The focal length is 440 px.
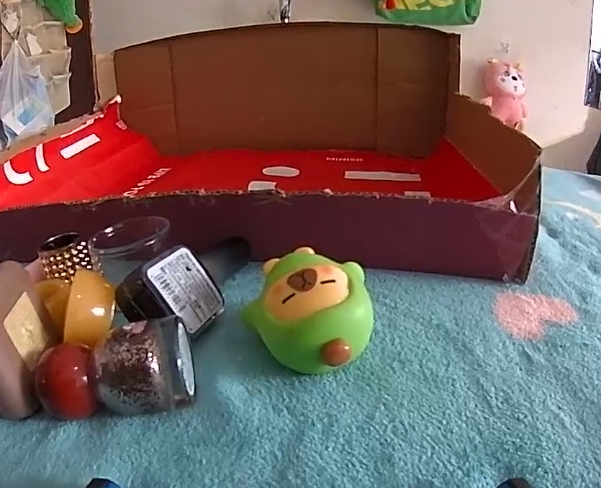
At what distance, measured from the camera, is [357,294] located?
0.146m

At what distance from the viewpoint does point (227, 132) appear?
46.2cm

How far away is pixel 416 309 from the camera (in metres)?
0.188

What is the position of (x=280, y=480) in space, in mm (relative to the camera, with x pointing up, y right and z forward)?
(-64, -6, 107)

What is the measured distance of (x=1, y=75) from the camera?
92.2 centimetres

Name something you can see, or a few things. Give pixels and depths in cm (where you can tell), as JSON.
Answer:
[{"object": "green toy", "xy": [313, 318], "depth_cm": 13.9}, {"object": "glitter jar", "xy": [144, 365], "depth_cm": 12.3}, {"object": "black bottle", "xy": [173, 288], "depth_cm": 16.0}, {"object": "red-lined cardboard box", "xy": [306, 174], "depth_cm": 38.6}, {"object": "yellow ring", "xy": [83, 306]}, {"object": "red ball", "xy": [68, 389], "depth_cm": 12.1}]

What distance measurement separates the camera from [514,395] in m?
0.136

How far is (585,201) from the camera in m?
0.382

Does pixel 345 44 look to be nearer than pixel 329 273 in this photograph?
No

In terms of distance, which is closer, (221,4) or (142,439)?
(142,439)

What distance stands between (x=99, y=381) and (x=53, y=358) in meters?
0.019

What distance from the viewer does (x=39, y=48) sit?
3.465 ft

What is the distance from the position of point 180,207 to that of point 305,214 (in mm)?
61

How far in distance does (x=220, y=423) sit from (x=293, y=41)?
15.38 inches

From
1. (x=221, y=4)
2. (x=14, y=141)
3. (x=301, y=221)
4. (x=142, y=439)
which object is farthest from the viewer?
(x=221, y=4)

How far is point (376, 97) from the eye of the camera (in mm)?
428

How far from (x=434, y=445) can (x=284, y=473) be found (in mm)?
46

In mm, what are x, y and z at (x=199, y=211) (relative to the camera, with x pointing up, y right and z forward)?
(17, -48, 211)
